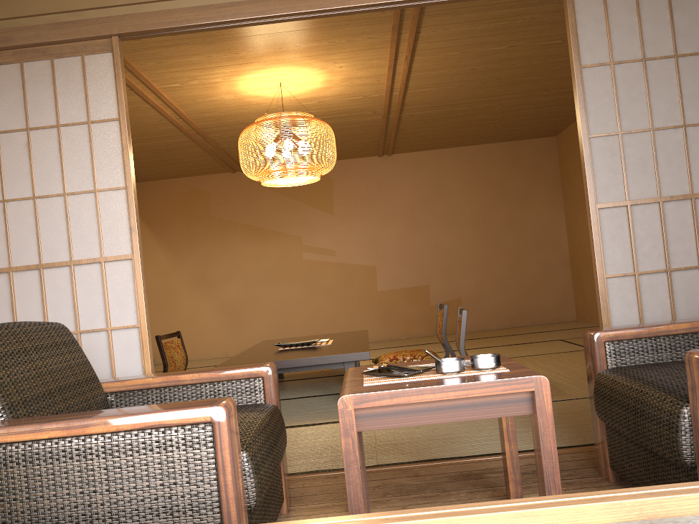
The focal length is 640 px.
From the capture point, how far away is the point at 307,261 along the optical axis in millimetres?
8623

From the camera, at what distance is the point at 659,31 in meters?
3.72

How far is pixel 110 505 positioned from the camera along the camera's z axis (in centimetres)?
149

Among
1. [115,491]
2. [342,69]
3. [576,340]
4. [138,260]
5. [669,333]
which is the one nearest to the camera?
[115,491]

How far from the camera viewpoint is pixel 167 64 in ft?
15.1

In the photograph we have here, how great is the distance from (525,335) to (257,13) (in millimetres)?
5631

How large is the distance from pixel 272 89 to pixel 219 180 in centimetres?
348

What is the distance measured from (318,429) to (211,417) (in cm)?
214

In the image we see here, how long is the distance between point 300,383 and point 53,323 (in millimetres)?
3367

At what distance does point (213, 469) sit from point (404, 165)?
24.4 feet

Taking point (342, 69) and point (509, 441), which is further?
point (342, 69)

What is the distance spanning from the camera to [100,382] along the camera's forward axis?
222 cm

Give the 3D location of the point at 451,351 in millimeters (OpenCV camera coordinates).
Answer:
(843, 742, 5248)

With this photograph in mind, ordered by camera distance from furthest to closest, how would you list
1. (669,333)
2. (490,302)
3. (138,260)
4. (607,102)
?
(490,302) > (607,102) > (138,260) > (669,333)

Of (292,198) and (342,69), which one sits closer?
(342,69)

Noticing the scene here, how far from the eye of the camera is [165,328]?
864 centimetres

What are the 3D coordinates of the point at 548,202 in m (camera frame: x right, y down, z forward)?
(2.67, -0.80, 8.57)

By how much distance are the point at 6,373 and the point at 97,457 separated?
450mm

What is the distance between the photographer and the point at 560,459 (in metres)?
2.51

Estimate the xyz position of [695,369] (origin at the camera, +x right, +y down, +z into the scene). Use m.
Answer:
(0.84, 0.26, 1.53)

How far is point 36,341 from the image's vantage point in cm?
196

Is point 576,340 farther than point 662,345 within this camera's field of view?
Yes

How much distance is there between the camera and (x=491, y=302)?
28.0ft
